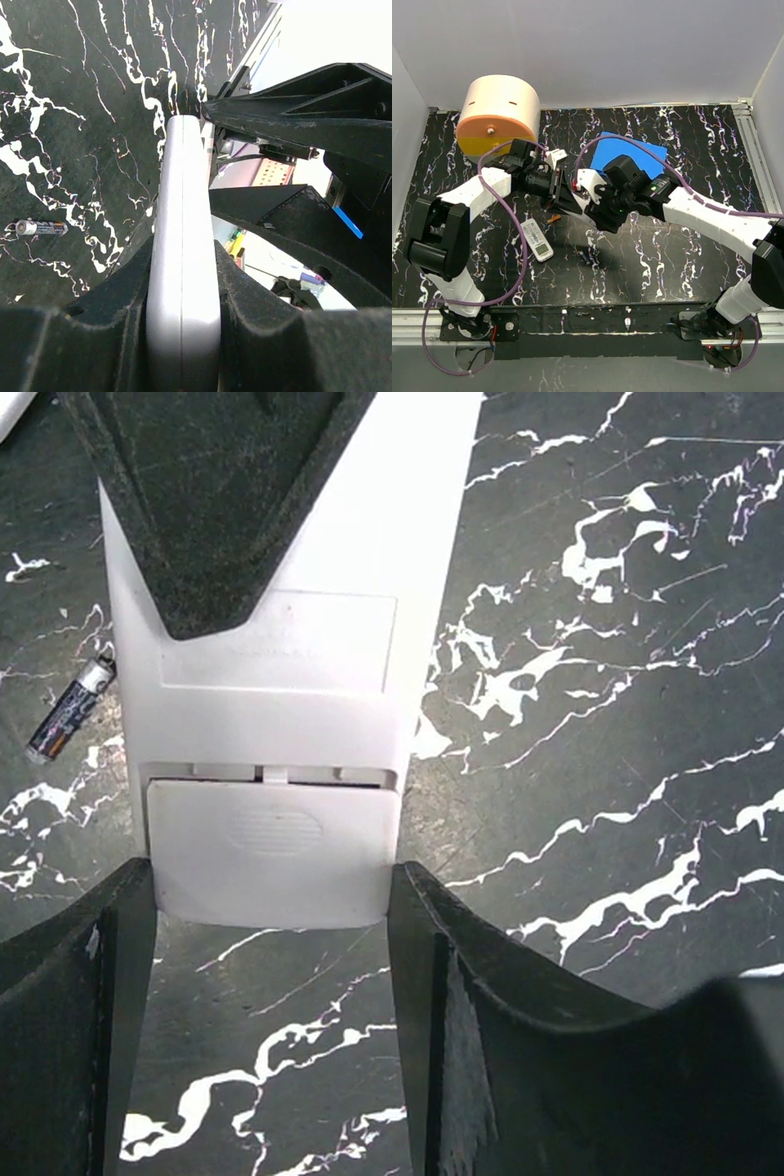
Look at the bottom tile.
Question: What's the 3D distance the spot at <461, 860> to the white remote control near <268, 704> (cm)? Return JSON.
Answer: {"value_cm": 16.8}

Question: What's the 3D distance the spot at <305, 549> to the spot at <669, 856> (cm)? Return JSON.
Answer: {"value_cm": 22.8}

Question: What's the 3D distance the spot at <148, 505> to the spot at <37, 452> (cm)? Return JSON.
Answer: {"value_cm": 17.5}

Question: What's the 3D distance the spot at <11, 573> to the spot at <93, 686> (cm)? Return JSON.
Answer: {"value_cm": 4.8}

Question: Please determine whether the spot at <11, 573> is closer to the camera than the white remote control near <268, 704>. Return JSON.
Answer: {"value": false}

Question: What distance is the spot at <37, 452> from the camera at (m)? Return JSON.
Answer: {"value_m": 0.224}

